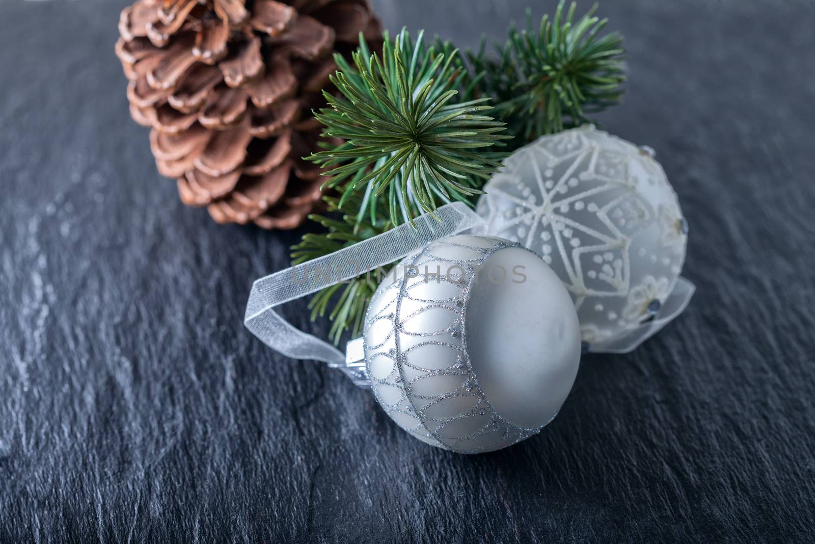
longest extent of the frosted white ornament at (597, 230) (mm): 66
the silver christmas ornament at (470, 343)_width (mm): 62
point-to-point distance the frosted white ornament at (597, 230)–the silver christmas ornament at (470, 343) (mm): 58
